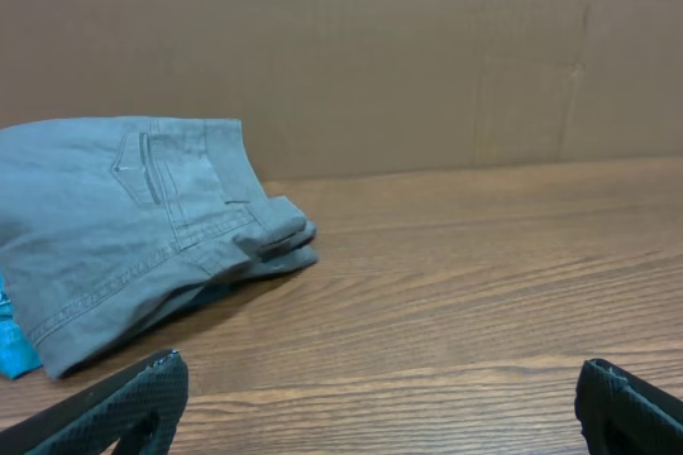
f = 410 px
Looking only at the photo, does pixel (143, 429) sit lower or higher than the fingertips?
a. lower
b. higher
a
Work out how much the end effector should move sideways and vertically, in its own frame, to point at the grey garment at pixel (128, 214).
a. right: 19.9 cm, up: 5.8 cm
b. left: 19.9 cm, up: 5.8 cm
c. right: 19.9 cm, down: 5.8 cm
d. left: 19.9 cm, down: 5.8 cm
d
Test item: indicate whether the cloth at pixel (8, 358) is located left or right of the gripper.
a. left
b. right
a
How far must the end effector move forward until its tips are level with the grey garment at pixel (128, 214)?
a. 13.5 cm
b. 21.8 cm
b
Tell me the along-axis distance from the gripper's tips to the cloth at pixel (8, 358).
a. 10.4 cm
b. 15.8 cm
b
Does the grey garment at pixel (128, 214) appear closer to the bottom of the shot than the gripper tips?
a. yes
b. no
b
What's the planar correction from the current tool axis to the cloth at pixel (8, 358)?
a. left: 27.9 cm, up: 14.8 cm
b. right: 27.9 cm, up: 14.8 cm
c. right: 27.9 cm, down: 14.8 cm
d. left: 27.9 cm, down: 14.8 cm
d
